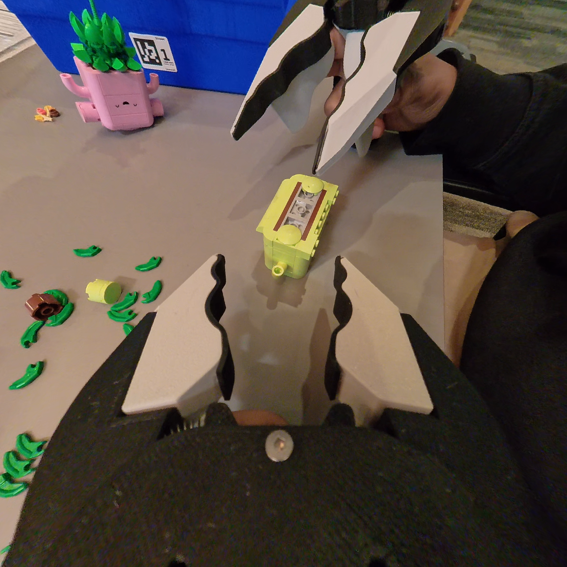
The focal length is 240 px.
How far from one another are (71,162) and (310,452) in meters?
0.31

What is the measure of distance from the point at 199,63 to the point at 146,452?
0.35 metres

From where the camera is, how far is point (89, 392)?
6.4 cm

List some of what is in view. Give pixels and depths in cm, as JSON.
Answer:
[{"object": "blue bin", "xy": [199, 30], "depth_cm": 23.4}, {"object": "green plant", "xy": [119, 98], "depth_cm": 21.8}, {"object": "grey table", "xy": [153, 184], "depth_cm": 22.1}]

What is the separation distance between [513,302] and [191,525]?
0.22 metres

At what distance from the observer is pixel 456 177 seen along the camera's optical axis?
0.28 meters

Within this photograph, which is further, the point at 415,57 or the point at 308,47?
the point at 308,47

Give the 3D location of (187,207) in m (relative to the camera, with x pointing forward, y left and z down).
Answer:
(0.211, 0.086, -0.067)

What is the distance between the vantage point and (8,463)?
128mm

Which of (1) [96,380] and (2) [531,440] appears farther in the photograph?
(2) [531,440]

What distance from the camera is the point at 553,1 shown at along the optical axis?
2.34m

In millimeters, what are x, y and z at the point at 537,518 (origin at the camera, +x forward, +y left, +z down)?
(120, -128, 119)

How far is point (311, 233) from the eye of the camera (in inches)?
6.13

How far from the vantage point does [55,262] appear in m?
0.18

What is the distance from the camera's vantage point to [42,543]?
41 mm

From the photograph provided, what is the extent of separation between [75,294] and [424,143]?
13.49 inches

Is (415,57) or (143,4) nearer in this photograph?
(415,57)

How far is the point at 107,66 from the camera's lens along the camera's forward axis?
0.653 ft
